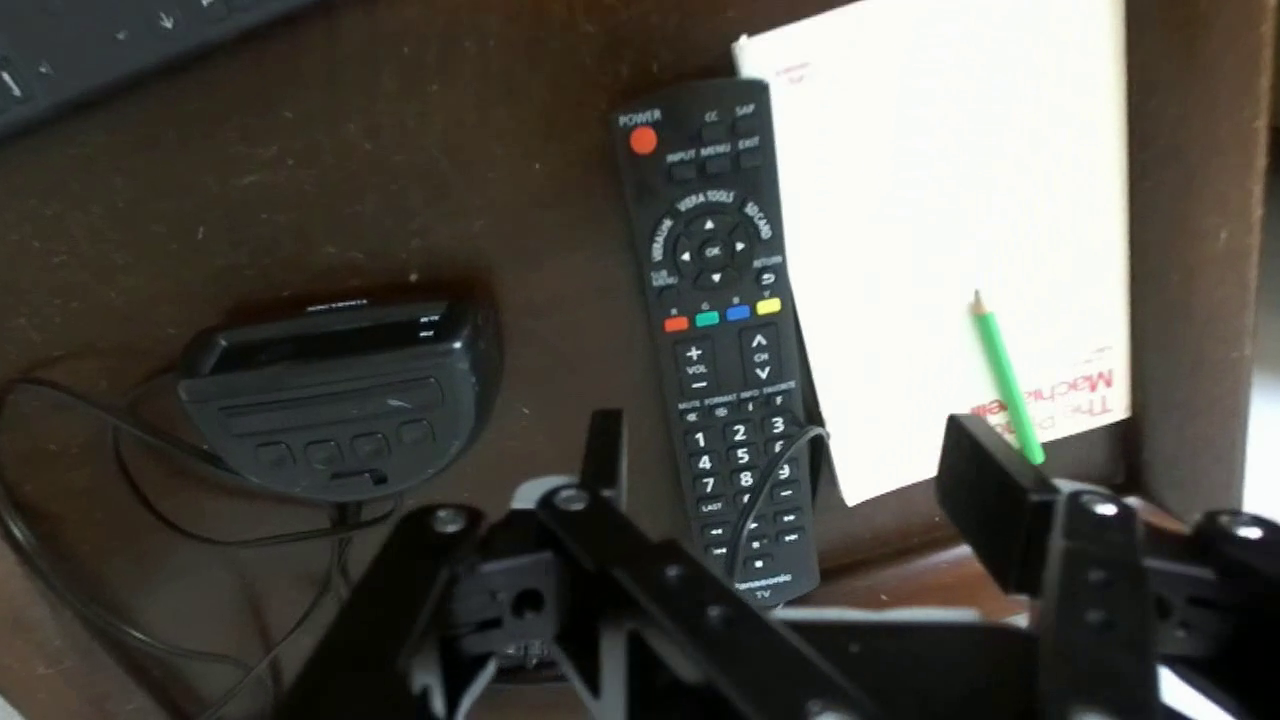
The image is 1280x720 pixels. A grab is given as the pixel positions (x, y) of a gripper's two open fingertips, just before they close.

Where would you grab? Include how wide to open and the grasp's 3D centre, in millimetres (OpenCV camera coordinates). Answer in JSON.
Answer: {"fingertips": [[634, 391], [820, 356]], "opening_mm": 71, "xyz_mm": [32, 4, 275]}

